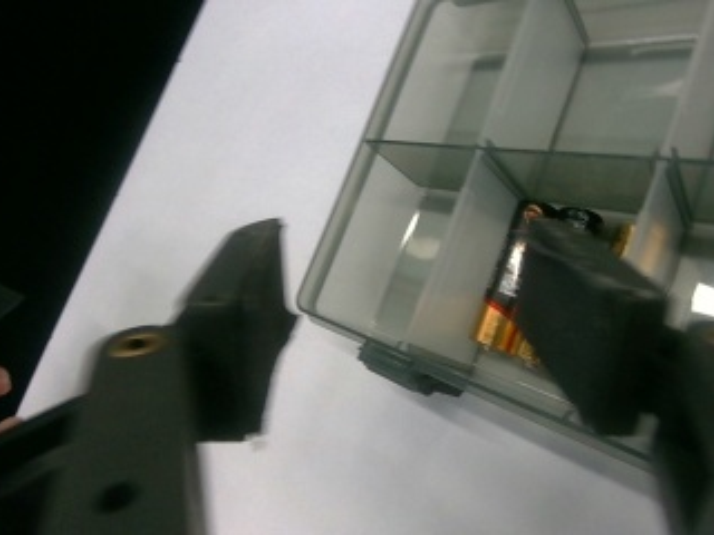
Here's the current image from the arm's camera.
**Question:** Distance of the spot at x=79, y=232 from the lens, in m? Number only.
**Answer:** 0.413

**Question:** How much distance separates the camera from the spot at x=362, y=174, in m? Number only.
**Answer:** 0.173

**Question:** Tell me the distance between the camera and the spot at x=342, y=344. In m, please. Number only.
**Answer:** 0.203

